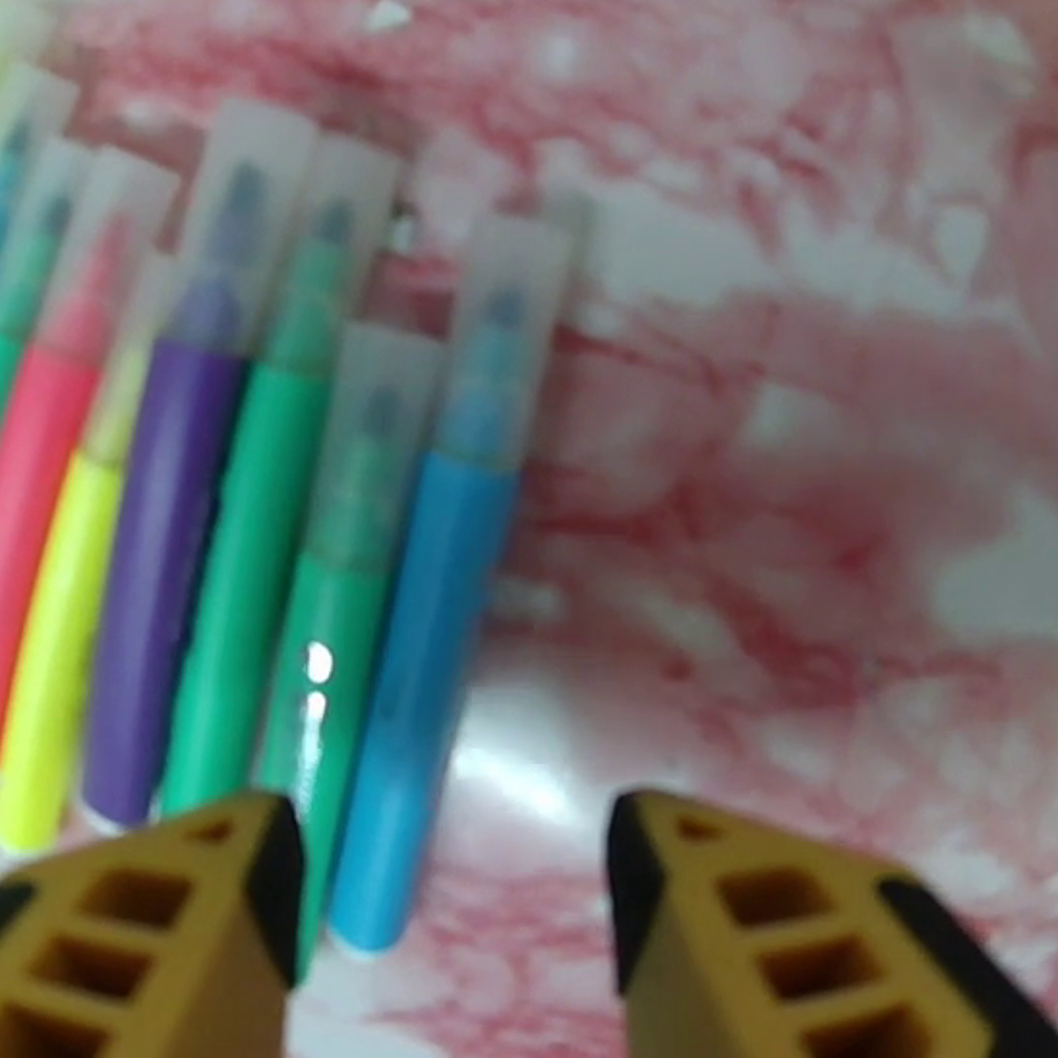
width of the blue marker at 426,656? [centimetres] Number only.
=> 1.4
